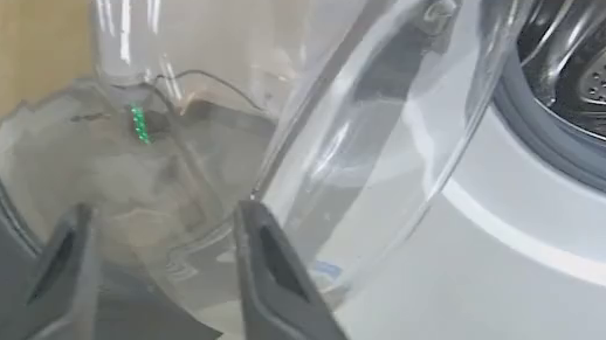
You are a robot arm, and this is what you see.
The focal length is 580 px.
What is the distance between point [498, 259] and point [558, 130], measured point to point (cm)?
approximately 13.4 cm
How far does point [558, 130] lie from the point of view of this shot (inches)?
approximately 21.3 in
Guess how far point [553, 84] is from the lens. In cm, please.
approximately 88.0 cm
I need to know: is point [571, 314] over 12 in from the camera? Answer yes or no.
yes
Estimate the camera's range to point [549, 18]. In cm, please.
approximately 84.5 cm
